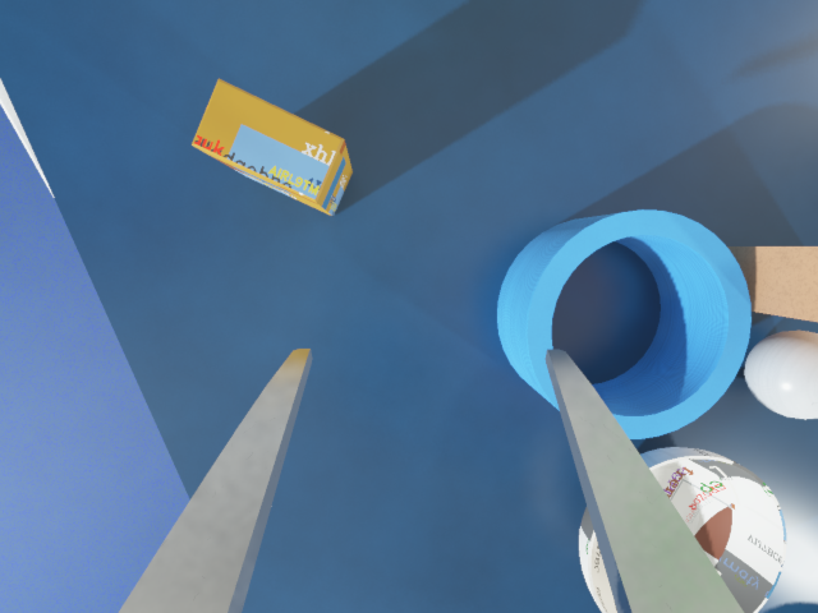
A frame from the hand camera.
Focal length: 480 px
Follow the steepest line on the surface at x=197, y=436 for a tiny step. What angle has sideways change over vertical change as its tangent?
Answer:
roughly 90°
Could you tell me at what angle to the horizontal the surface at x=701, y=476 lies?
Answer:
roughly 39°
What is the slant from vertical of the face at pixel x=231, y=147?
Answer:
roughly 90°
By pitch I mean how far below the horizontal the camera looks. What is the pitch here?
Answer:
roughly 82°
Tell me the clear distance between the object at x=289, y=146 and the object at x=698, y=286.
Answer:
roughly 3 inches
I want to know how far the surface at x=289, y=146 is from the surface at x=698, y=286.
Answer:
roughly 7 inches
